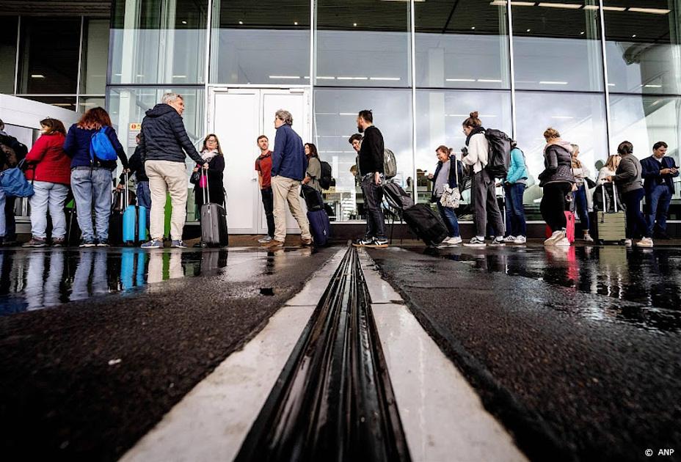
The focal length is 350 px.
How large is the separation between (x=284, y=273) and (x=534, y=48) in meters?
12.2

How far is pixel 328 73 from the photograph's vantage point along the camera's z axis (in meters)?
9.71

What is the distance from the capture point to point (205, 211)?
4.93m

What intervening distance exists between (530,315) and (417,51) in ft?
35.8

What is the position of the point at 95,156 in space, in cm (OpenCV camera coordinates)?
(-350, -106, 501)

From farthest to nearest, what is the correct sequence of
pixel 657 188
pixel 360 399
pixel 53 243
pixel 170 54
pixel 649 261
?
pixel 170 54
pixel 657 188
pixel 53 243
pixel 649 261
pixel 360 399

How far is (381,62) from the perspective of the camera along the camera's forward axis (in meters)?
10.5

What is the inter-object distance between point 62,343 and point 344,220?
8268mm

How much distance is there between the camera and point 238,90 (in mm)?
8820

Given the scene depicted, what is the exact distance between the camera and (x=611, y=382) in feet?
1.83

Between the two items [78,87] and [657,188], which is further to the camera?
[78,87]

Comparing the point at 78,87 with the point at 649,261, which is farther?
the point at 78,87

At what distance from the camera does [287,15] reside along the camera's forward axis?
10.2m

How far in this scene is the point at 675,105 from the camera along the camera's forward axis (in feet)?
33.4

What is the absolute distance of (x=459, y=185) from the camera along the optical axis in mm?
5957

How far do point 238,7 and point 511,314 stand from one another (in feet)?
38.3

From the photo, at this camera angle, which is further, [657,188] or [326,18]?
[326,18]

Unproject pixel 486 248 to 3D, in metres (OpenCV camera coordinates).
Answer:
(2.06, 0.24, 4.94)

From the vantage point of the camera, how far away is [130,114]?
28.5ft

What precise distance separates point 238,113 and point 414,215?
5881 millimetres

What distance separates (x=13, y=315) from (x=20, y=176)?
227 inches

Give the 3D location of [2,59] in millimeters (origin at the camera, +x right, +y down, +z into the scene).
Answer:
(-11808, -5988, 12281)

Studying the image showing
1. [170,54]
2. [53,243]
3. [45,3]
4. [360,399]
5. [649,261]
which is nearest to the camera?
[360,399]
